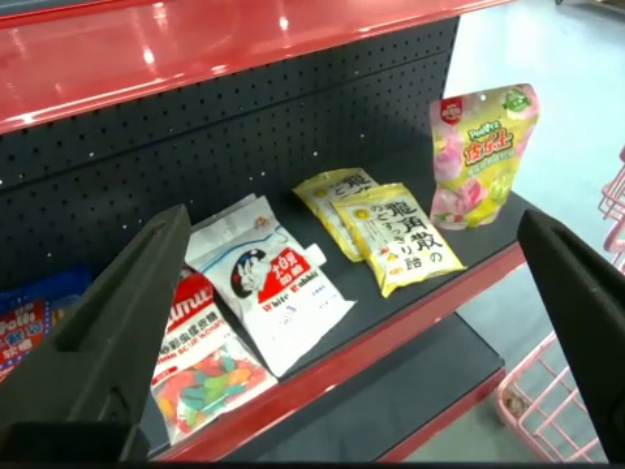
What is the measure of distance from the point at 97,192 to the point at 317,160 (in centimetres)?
33.5

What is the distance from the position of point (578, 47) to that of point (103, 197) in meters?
2.73

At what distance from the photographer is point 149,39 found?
0.19 metres

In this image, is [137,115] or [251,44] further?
[137,115]

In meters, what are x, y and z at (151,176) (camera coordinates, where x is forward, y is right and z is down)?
(0.576, -0.214, -0.076)

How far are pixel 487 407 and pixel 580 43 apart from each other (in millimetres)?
2396

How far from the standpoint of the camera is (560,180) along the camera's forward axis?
5.313 ft

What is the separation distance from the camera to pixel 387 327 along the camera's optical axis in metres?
0.55

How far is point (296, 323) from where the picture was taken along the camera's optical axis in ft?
1.70

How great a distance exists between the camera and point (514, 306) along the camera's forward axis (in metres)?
1.05

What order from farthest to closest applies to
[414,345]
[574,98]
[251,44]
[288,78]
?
[574,98]
[414,345]
[288,78]
[251,44]

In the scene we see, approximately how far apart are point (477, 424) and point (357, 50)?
78.7cm

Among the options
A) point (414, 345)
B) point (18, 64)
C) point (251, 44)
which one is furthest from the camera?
point (414, 345)

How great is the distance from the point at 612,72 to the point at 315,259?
2431mm

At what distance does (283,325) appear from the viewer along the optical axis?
0.51 metres

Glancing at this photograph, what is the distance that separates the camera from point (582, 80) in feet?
7.05

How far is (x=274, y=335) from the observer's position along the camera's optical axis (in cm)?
50.7

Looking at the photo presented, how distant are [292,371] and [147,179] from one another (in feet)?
1.03

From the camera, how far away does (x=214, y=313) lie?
0.50 metres

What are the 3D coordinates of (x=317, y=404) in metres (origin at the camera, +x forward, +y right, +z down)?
(0.839, 0.010, 0.341)

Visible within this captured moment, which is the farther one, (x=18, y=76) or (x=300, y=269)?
(x=300, y=269)

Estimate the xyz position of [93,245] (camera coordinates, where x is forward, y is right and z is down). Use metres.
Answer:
(0.587, -0.299, 0.016)
